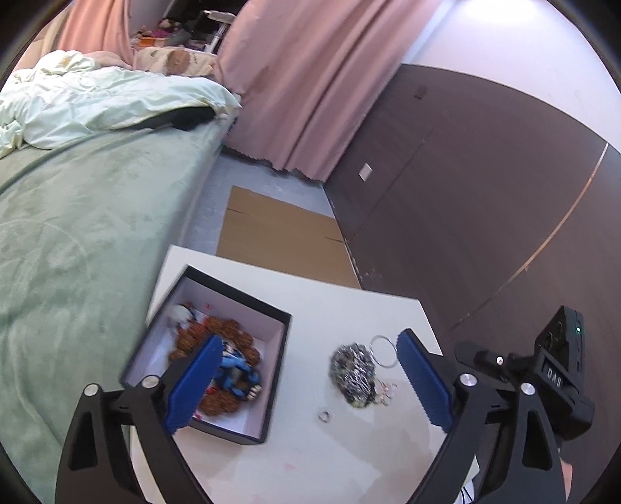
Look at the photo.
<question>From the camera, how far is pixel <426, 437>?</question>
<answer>around 0.24 m</answer>
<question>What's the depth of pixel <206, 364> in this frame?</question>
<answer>around 0.09 m</answer>
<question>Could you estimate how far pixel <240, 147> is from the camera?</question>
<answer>around 1.45 m</answer>
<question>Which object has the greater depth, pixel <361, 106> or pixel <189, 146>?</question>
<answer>pixel <361, 106></answer>
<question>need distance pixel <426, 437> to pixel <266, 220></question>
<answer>around 1.14 m</answer>
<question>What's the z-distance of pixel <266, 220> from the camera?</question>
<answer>around 1.20 m</answer>
